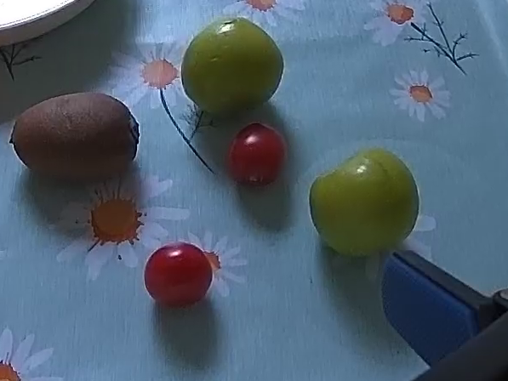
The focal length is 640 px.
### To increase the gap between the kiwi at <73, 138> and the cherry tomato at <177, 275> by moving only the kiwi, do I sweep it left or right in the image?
left

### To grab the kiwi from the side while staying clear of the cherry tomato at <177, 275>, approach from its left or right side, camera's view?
left

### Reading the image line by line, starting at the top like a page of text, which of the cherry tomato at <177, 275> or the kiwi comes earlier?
the kiwi

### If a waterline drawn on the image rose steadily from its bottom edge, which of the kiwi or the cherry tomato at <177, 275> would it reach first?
the cherry tomato

